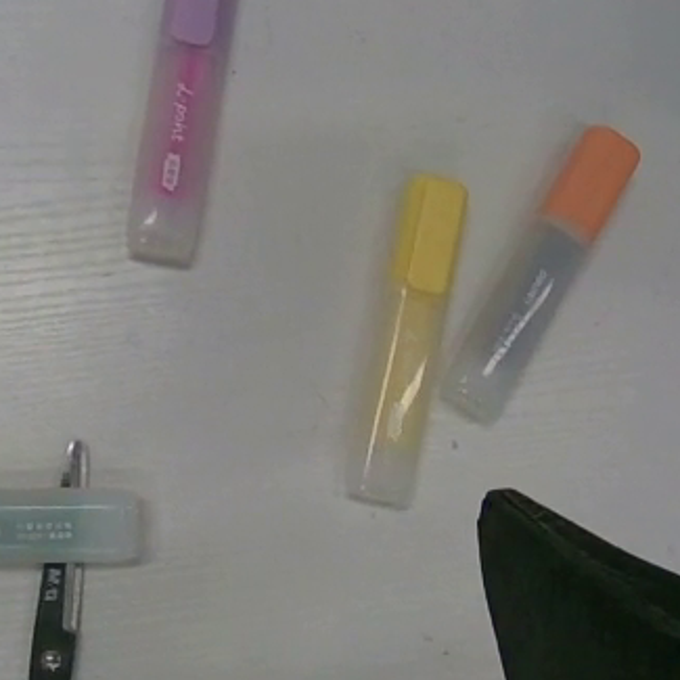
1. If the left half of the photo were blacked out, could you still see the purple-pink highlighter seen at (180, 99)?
no
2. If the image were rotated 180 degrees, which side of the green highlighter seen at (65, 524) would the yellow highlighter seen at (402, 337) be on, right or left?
left
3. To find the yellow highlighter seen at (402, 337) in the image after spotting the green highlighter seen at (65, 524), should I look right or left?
right
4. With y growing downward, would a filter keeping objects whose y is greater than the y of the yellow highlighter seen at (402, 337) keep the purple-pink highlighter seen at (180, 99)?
no
